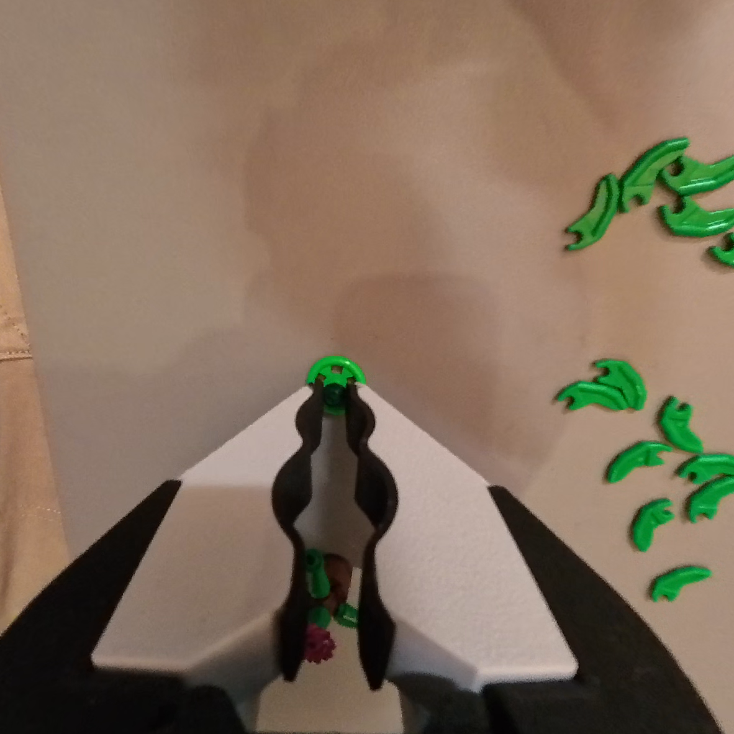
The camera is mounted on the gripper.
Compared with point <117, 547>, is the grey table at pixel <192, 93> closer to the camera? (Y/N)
N
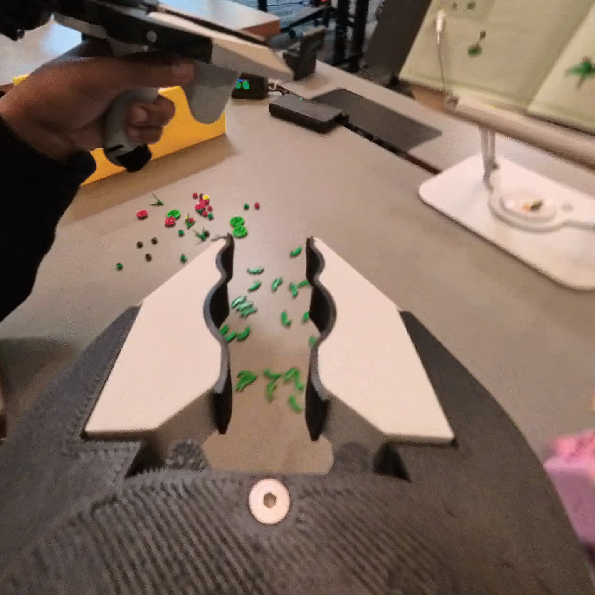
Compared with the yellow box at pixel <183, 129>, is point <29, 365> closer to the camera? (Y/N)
Y
